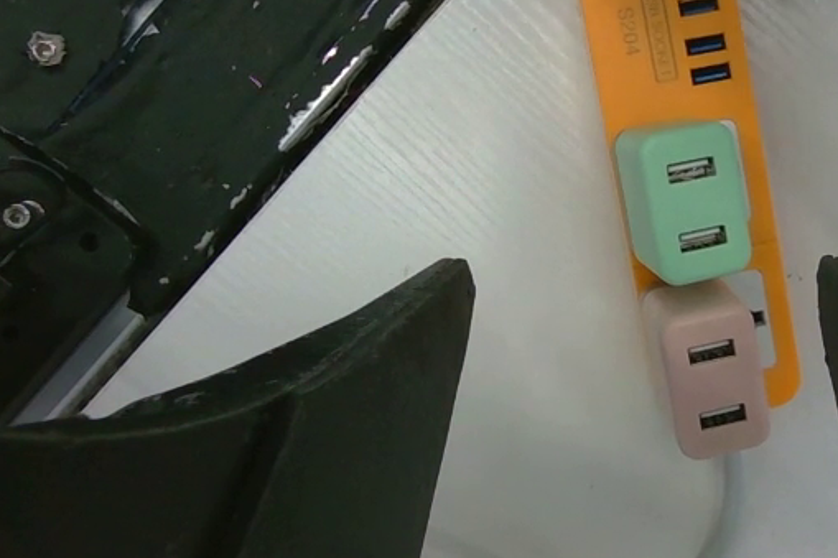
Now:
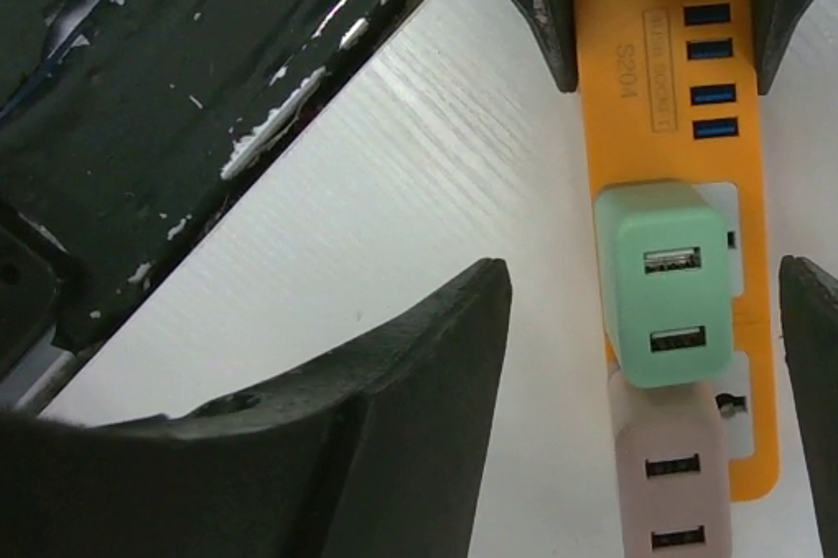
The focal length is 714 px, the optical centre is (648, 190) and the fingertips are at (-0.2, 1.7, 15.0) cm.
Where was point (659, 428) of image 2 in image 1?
[695, 321]
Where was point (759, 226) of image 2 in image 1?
[759, 162]
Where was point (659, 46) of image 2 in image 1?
[654, 7]
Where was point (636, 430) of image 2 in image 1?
[675, 325]
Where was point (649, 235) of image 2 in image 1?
[669, 150]
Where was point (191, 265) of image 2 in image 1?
[251, 232]
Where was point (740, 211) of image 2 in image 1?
[740, 146]
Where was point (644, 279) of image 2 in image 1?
[669, 187]
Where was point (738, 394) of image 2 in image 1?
[757, 309]
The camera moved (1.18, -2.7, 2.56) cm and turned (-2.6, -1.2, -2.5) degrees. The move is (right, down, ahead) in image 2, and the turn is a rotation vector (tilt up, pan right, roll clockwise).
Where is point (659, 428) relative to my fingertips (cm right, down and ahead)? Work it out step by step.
Same point in image 1: (695, 321)
Lens distortion: small
Corrected for the turn = (695, 321) rotated by (2.6, 1.2, 2.5) degrees = (705, 290)
Parallax in y = 290 - 428 = -138 px
Pixels from centre = 290 - 190 = 100 px
Depth = (focal length * move down - pixels from centre * move ahead) / parallax = (714 * (-2.7) - 100 * 2.56) / (-138) = (-1927.8 - 256) / (-138) = -2183.8 / (-138) = 15.8 cm
Right of the camera = (x - centre x) * depth / focal length = (659 - 648) * 15.8 / 714 = 0.2 cm
Down from the camera = (y - centre y) * depth / focal length = (428 - 190) * 15.8 / 714 = 5.3 cm
Offset = (right, down, depth) - fingertips = (0.2, 5.3, 15.8) - (-0.2, 1.7, 15.0) = (0.4, 3.6, 0.8) cm
Between the fingers? no
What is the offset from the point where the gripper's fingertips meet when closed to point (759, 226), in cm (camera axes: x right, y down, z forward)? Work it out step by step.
Same point in image 1: (759, 162)
Lens distortion: small
Corrected for the turn = (759, 162) rotated by (2.6, 1.2, 2.5) degrees = (777, 135)
Parallax in y = 135 - 226 = -91 px
Pixels from centre = 135 - 190 = -55 px
Depth = (focal length * move down - pixels from centre * move ahead) / parallax = (714 * (-2.7) - (-55) * 2.56) / (-91) = (-1927.8 - (-140.8)) / (-91) = -1787 / (-91) = 19.6 cm
Right of the camera = (x - centre x) * depth / focal length = (759 - 648) * 19.6 / 714 = 3.0 cm
Down from the camera = (y - centre y) * depth / focal length = (226 - 190) * 19.6 / 714 = 1.0 cm
Offset = (right, down, depth) - fingertips = (3.0, 1.0, 19.6) - (-0.2, 1.7, 15.0) = (3.2, -0.7, 4.6) cm
Between the fingers? no
